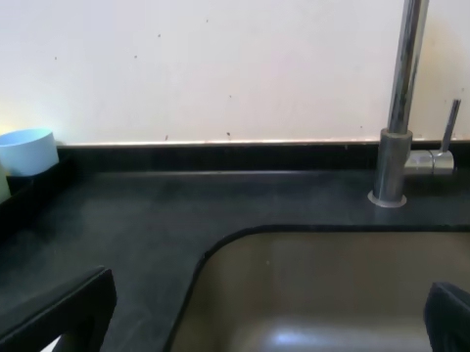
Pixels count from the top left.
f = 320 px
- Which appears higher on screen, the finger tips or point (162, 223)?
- point (162, 223)
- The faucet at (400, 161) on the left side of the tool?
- no
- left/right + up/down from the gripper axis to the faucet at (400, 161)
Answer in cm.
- right 15.2 cm, down 8.7 cm
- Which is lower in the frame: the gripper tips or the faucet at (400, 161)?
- the gripper tips
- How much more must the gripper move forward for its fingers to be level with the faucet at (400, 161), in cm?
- 28.1 cm
